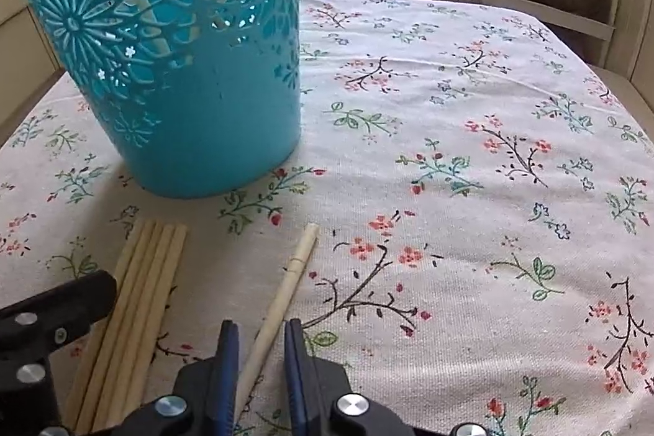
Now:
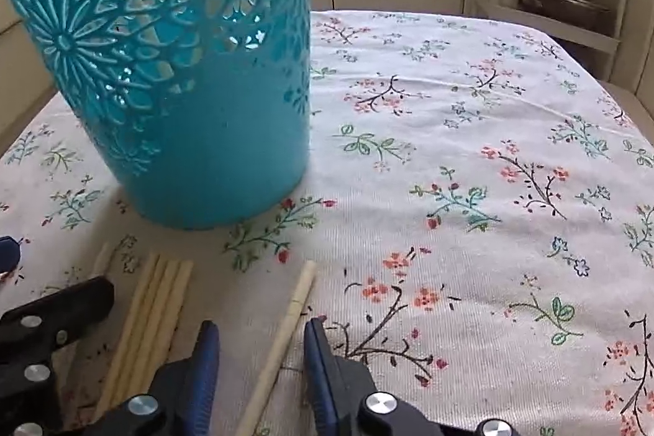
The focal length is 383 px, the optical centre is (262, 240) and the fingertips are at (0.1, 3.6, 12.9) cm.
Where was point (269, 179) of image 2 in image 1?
[262, 151]
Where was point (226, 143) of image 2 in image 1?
[221, 114]
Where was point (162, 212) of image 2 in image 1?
[162, 183]
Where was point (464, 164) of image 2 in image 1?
[449, 137]
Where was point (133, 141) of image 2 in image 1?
[136, 114]
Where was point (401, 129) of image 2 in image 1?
[389, 105]
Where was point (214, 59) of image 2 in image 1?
[209, 38]
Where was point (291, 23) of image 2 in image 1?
[280, 4]
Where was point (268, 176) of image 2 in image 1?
[261, 148]
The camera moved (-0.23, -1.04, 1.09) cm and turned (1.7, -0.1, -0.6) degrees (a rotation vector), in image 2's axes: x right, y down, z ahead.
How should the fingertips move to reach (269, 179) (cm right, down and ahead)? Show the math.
Same point in image 1: (262, 151)
Lens distortion: too large to triangulate
Depth by eye ≈ 16.2 cm
Right of the camera = (x − centre x) × depth ÷ focal length = (269 − 262) × 16.2 ÷ 383 = 0.3 cm
Down from the camera = (y − centre y) × depth ÷ focal length = (179 − 240) × 16.2 ÷ 383 = -2.6 cm
From the fingertips = (right, down, depth) − fingertips = (0.3, -2.6, 16.2) − (0.1, 3.6, 12.9) = (0.2, -6.2, 3.3) cm
Between the fingers? no
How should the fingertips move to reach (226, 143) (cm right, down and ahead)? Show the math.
Same point in image 1: (221, 114)
Lens distortion: too large to triangulate
Depth by eye ≈ 13.7 cm
Right of the camera = (x − centre x) × depth ÷ focal length = (226 − 262) × 13.7 ÷ 383 = -1.3 cm
Down from the camera = (y − centre y) × depth ÷ focal length = (143 − 240) × 13.7 ÷ 383 = -3.5 cm
From the fingertips = (right, down, depth) − fingertips = (-1.3, -3.5, 13.7) − (0.1, 3.6, 12.9) = (-1.4, -7.1, 0.8) cm
Between the fingers? no
